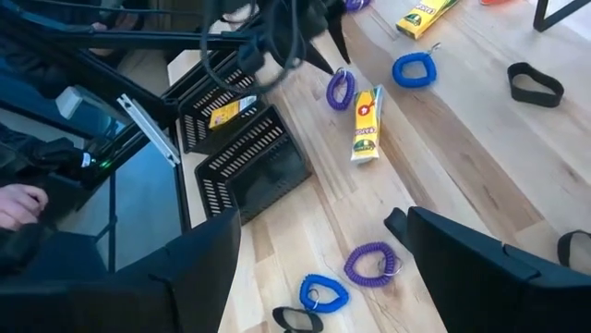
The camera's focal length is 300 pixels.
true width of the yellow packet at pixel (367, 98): 1.1 in
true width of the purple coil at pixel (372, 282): 2.1 in
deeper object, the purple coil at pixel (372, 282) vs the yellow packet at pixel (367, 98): the yellow packet
